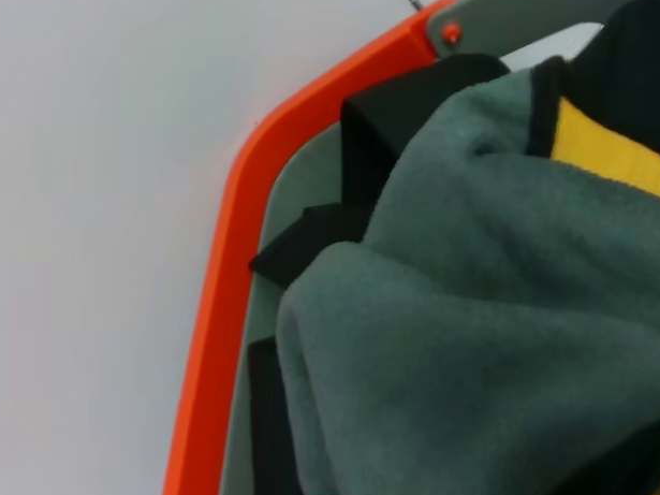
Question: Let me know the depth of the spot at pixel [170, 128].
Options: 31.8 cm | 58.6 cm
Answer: 31.8 cm

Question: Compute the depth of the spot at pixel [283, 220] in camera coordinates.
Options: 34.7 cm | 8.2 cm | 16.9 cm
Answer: 34.7 cm

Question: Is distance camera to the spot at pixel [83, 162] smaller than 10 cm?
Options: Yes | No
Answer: No

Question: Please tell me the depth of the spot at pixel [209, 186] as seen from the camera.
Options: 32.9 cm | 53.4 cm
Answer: 32.9 cm

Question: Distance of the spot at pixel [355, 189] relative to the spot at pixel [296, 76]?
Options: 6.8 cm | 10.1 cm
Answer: 6.8 cm

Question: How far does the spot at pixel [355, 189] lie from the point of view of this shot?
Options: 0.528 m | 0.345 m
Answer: 0.345 m

